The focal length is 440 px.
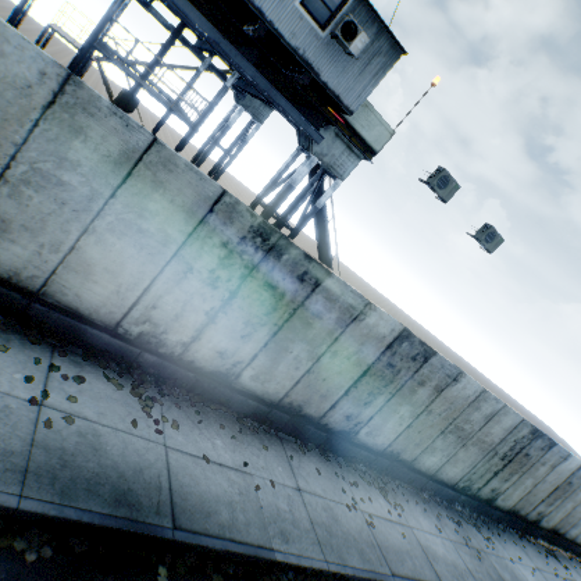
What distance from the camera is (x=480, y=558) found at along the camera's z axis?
11734 mm

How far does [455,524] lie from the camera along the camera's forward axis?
12474 mm

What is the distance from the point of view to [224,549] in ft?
20.0

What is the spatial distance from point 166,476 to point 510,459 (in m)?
11.4

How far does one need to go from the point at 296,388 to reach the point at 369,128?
7356 millimetres

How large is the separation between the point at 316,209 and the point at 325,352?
536 centimetres

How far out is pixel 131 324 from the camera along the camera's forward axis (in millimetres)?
7389

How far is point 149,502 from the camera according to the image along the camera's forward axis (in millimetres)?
5824

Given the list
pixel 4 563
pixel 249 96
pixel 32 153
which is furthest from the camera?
pixel 249 96

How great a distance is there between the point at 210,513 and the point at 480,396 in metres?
7.89

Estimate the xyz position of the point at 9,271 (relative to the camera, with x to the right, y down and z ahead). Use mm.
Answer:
(-3951, -272, 6400)

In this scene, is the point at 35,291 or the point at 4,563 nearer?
the point at 4,563

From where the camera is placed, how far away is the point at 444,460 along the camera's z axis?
1239cm

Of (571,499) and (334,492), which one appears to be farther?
(571,499)

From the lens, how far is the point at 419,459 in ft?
39.2

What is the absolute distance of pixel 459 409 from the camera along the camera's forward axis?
11.4 m

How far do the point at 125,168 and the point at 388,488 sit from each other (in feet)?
31.6

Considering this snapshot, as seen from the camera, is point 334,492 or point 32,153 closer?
point 32,153

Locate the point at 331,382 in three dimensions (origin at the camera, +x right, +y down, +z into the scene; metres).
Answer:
(0.89, 1.96, 9.50)

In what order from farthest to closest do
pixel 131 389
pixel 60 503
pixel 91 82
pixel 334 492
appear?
1. pixel 91 82
2. pixel 334 492
3. pixel 131 389
4. pixel 60 503

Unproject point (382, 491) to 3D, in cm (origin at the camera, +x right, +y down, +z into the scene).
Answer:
(226, 484, 1084)

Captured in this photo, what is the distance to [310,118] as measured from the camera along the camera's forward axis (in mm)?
12030

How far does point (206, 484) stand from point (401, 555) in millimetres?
4854
